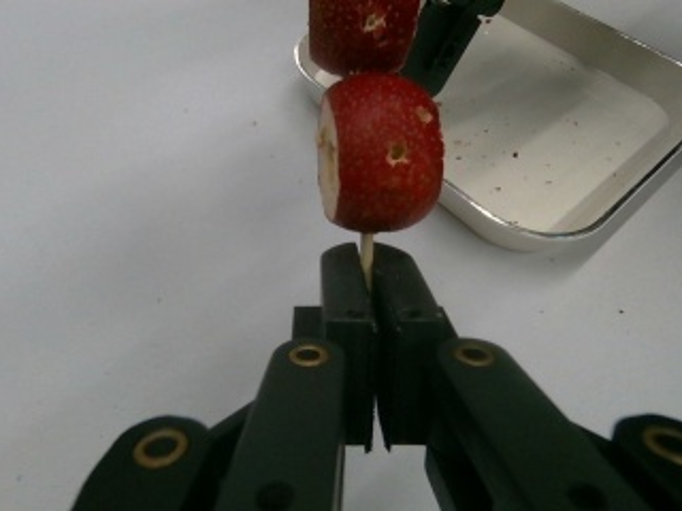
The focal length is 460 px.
Q: How far does the spot at pixel (540,235) lie from the point of view of this shot (centimeters)? No need to be exact.
A: 16 centimetres.
Q: The skewer at pixel (367,256) to the spot at pixel (143,309), how far (centimeters)? No need to be exact.
A: 9 centimetres.
Q: Depth estimate for the spot at pixel (659,441), please. Give it in centimeters. No need to be exact.
A: 6 centimetres.
Q: which is deeper the spot at pixel (37,143) or the skewer at pixel (367,256)
A: The spot at pixel (37,143).
Q: Estimate how far from the lens the spot at pixel (77,237) is. Give it in centimeters. No need to be exact.
A: 16 centimetres.
Q: Depth check: which is nearer the camera, the spot at pixel (143,309) or the spot at pixel (499,205)?
A: The spot at pixel (143,309).
